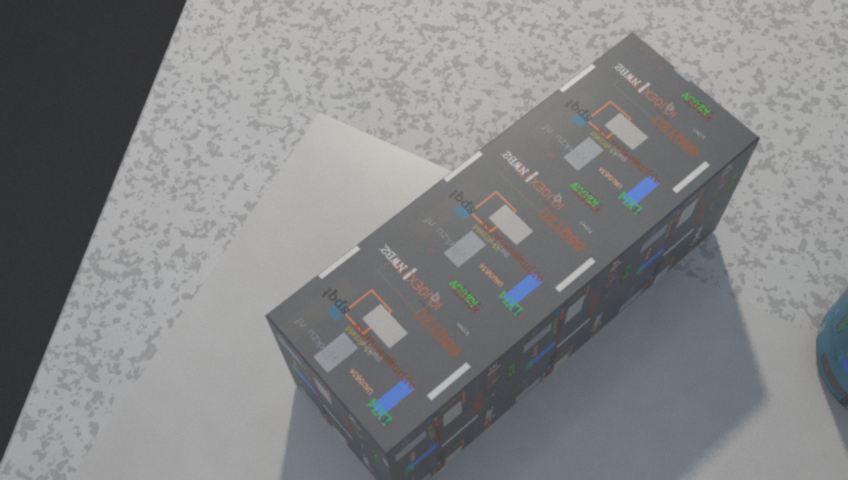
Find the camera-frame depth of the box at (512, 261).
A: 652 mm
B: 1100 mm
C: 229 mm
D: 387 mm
D
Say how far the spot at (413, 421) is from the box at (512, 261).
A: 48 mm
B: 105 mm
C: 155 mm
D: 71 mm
D
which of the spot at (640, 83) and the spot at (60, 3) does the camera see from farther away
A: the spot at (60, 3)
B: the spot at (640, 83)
A
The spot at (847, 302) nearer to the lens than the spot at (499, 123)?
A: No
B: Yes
B
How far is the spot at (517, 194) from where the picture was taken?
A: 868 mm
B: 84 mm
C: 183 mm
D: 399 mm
D
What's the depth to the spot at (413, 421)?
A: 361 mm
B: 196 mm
A
